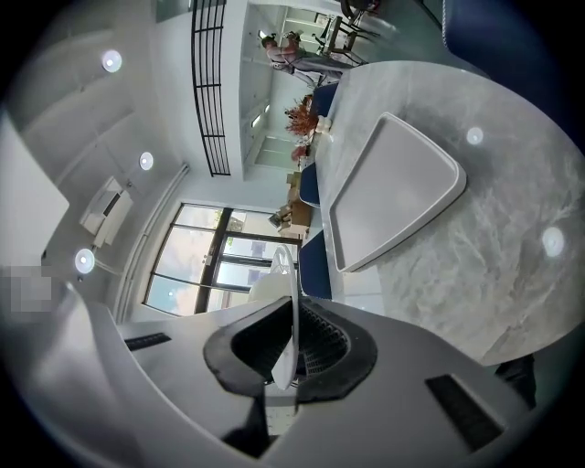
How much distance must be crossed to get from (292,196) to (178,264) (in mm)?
3812

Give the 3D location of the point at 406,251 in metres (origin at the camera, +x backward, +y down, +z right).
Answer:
(-0.208, 0.040, 0.203)

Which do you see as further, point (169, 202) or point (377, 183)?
point (169, 202)

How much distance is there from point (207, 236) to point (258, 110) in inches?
187.38

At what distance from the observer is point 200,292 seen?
9.785 feet

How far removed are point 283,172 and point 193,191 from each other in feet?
11.328

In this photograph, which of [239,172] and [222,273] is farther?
[239,172]

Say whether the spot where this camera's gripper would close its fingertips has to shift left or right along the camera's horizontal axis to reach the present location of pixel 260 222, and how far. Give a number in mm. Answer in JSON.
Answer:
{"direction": "left", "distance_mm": 1077}

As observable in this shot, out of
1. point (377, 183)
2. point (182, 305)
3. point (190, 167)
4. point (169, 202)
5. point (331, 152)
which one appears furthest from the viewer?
point (190, 167)

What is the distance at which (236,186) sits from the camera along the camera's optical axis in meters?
4.535

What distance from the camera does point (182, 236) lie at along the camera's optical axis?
353.2cm

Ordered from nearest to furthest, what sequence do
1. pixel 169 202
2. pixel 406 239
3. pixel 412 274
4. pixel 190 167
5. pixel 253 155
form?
pixel 412 274
pixel 406 239
pixel 169 202
pixel 190 167
pixel 253 155

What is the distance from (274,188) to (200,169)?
2906mm

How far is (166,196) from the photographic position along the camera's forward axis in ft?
11.122

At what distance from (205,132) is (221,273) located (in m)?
4.203

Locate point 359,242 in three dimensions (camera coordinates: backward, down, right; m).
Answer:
(-0.344, 0.034, 0.173)

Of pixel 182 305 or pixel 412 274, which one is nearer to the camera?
pixel 412 274

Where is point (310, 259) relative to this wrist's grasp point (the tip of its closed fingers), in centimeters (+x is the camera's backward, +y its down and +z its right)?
(-53.8, 8.6, 8.4)

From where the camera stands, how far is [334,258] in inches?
19.66

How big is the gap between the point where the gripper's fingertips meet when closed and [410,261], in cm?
22.8

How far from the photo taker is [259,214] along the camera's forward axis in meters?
4.469

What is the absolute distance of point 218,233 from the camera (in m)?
3.826

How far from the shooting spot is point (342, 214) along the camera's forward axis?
17.78 inches

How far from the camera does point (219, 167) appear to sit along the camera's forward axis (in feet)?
14.393

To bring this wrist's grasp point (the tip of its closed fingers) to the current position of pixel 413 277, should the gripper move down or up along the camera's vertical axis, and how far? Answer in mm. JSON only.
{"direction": "down", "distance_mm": 28}

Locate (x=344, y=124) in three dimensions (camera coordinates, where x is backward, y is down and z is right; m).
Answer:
(-0.497, -0.458, 0.218)

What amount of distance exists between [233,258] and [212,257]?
597 mm
